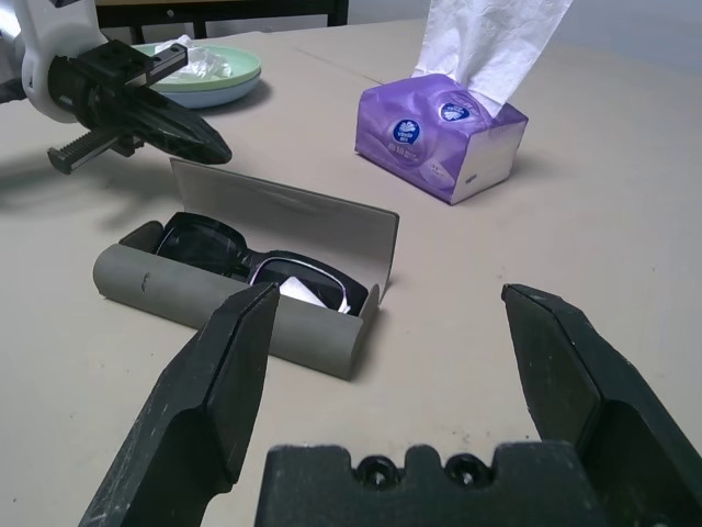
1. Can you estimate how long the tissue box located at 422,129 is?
Looks like 153 mm.
